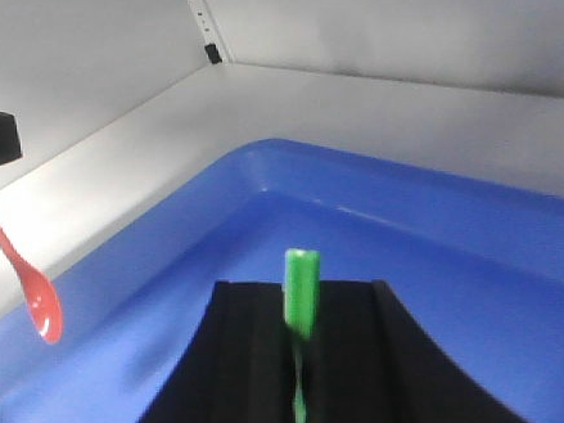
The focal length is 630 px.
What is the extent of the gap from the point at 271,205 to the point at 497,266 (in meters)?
0.164

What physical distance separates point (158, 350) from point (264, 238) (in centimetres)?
9.3

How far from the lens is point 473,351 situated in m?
0.274

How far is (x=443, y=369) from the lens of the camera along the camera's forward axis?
3.57 inches

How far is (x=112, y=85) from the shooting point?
678 millimetres

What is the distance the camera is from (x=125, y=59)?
0.679m

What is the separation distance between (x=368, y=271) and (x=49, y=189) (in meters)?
0.365

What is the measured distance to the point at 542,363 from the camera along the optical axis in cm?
25.7

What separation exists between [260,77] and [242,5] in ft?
0.265

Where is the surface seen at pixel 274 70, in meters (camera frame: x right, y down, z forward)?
(-0.008, -0.147, 0.649)

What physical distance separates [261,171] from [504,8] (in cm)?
19.9

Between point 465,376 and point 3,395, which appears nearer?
point 465,376

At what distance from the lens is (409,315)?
106 mm

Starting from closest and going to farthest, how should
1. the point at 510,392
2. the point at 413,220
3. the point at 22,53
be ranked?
the point at 510,392 < the point at 413,220 < the point at 22,53

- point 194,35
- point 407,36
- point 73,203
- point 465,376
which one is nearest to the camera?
point 465,376

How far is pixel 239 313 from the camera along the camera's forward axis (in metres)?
0.108

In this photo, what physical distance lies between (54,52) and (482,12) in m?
0.421

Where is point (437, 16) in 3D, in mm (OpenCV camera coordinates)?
(117, -147, 466)

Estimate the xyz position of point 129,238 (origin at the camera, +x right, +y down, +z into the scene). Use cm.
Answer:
(-9.4, 1.6, 39.4)

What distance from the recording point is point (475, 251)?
0.318 metres

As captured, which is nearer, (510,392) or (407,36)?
(510,392)

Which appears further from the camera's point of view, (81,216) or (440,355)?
(81,216)

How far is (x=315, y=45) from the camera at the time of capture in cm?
60.1
